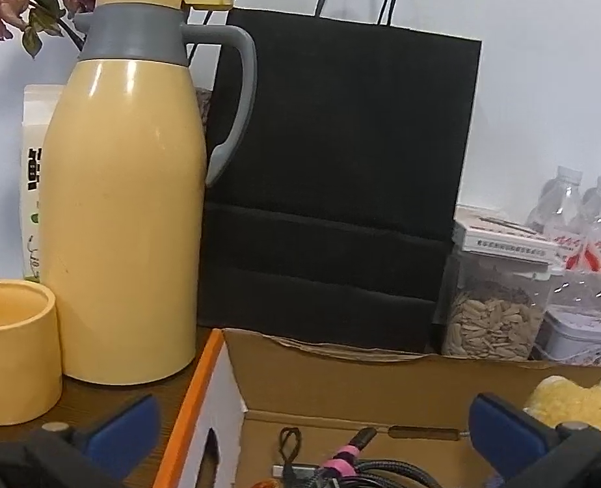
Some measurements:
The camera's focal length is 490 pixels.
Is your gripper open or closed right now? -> My gripper is open.
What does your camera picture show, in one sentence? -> It shows an open cardboard box with cables inside on a table, with a yellow jug, a yellow cup, a black paper bag and a clear container of seeds around it.
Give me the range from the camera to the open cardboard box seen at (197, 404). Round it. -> 24cm
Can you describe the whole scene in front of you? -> I see a tabletop with a large yellow jug with a grey handle, a yellow cup and a black paper bag standing against a pale wall. In front is an open cardboard box with an orange edge, holding dark cables with a pink band and something fluffy and yellow. To the right of the bag are a clear container of seeds with a small box on top and some clear plastic bottles.
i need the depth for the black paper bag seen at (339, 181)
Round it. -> 46cm
